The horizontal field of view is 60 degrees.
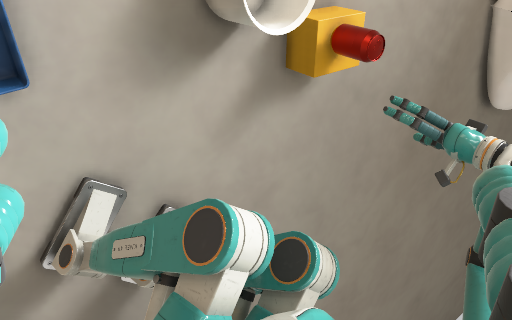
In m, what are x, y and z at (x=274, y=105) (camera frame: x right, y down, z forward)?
(0.047, -0.138, 1.113)

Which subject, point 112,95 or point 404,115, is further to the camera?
point 112,95

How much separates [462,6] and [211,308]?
4.537ft

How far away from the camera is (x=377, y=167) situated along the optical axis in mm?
1556

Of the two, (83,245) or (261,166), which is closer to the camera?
(83,245)

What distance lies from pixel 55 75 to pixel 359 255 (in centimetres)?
134.2

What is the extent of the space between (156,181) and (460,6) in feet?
3.90

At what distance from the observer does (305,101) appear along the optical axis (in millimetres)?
1181

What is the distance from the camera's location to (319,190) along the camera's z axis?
1.39m

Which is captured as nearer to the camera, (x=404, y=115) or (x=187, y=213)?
(x=187, y=213)

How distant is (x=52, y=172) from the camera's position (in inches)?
32.15

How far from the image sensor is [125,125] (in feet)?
2.86

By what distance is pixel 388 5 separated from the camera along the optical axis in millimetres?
1243

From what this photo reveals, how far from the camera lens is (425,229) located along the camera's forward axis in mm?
2056

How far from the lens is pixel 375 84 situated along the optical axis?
4.436 feet

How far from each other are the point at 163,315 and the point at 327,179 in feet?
2.85

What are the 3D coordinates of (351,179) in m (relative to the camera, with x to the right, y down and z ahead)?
(0.321, 0.066, 1.479)

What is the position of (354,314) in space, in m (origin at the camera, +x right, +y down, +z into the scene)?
(0.432, 0.677, 1.926)

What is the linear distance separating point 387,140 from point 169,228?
1.07m

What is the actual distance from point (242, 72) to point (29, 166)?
1.586 feet

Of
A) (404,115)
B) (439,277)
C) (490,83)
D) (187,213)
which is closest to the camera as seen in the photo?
(187,213)

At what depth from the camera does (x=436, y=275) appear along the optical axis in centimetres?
241.1

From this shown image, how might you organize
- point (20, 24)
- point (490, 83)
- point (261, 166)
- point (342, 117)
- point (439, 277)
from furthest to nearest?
point (439, 277)
point (490, 83)
point (342, 117)
point (261, 166)
point (20, 24)
